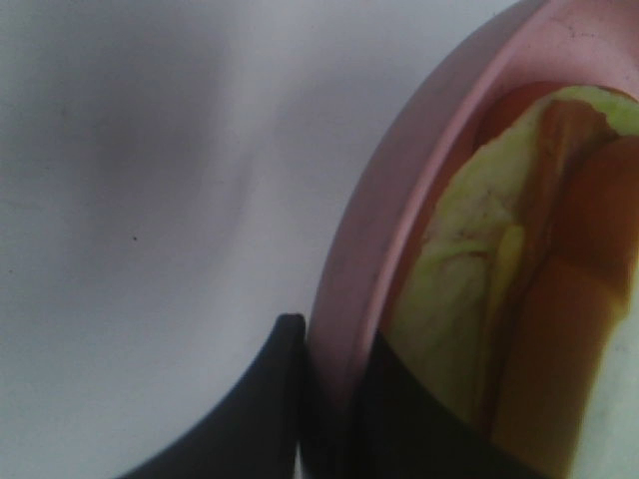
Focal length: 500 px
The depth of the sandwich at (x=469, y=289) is 0.114 metres.
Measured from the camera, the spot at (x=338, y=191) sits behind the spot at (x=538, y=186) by 0.176 metres.
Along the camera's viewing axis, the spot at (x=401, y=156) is 0.089 metres out.
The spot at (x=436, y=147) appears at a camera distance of 0.083 metres.
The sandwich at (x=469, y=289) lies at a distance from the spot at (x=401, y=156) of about 0.042 metres.
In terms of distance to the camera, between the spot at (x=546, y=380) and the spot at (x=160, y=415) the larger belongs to the spot at (x=160, y=415).
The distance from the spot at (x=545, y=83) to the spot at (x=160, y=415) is 0.214 metres.
